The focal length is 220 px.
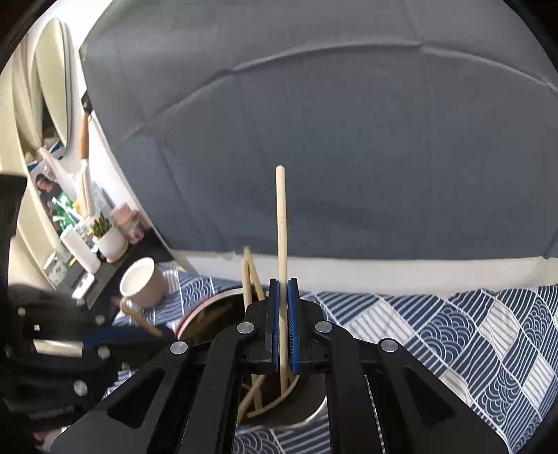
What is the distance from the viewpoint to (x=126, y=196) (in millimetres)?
460

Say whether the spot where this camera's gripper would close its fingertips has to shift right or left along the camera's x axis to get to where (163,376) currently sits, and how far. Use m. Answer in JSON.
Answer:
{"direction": "left", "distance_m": 0.040}

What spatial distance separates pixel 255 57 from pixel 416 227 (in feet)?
0.990

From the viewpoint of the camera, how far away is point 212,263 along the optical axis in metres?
0.506

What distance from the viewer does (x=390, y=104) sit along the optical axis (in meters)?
0.173

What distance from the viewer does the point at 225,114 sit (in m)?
0.239

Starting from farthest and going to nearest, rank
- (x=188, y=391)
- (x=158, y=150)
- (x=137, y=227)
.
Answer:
(x=137, y=227) → (x=158, y=150) → (x=188, y=391)

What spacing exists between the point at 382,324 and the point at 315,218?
0.183m

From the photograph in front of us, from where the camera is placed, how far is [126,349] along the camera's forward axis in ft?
0.261

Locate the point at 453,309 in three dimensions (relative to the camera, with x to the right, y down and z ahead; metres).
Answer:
(0.255, 0.112, 0.219)

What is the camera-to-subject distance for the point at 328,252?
35.1cm

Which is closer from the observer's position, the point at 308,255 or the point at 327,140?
the point at 327,140

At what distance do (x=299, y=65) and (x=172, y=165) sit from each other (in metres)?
0.268

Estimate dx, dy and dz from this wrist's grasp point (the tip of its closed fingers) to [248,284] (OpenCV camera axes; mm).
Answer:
(-23, 2, 25)

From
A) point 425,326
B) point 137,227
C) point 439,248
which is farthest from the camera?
point 137,227

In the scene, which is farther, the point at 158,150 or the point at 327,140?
the point at 158,150

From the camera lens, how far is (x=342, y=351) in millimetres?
65

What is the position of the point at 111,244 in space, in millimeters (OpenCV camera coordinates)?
(-418, 30, 418)

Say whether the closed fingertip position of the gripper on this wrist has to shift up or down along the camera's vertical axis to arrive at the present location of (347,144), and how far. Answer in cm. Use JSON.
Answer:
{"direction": "up", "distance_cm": 13.6}

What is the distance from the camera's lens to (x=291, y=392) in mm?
98

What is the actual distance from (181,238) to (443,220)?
0.525m

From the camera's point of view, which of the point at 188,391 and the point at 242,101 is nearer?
the point at 188,391

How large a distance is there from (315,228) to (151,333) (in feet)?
0.881

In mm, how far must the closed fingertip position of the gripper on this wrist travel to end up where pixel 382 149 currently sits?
192

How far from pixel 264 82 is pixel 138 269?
42.1 cm

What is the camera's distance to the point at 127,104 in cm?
26.5

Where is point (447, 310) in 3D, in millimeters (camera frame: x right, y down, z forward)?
(245, 114, 223)
